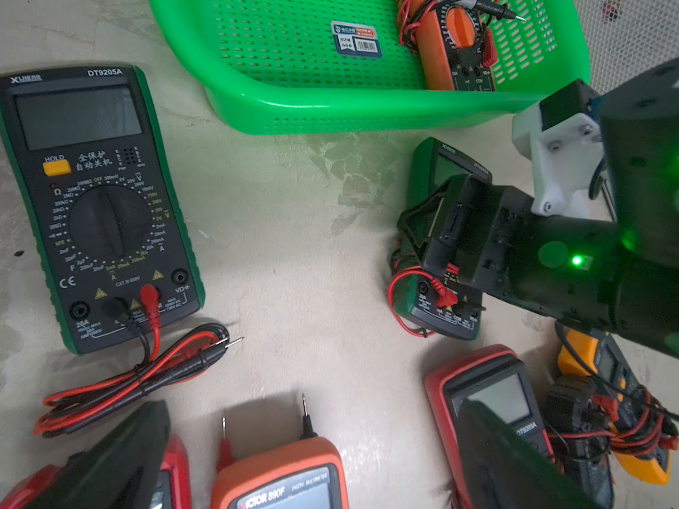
the green-edged multimeter @ (439,305) camera range: 247 millimeters
pixel (352,442) depth from viewpoint: 244 millimeters
proximity winner the orange multimeter @ (454,40) vs pixel (26,238): pixel (26,238)
the green basket @ (317,107) camera depth: 167 millimeters
camera-nearest of pixel (92,126) and pixel (605,68): pixel (92,126)
pixel (259,435) distance from lens: 216 millimeters
